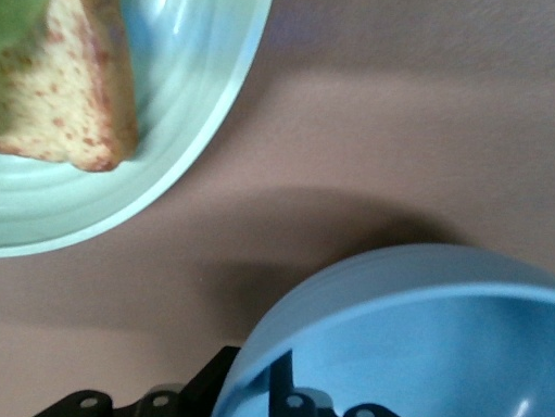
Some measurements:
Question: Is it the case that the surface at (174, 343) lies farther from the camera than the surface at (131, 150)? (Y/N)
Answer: Y

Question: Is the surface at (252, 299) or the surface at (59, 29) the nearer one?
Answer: surface at (59, 29)

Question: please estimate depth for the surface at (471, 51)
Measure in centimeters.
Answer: 12.0

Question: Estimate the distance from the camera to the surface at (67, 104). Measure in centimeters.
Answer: 10.8

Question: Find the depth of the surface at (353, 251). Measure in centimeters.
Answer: 15.2

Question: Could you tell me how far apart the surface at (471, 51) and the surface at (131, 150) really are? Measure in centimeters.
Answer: 10.1

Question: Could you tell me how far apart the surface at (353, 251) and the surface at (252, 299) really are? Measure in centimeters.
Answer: 4.4

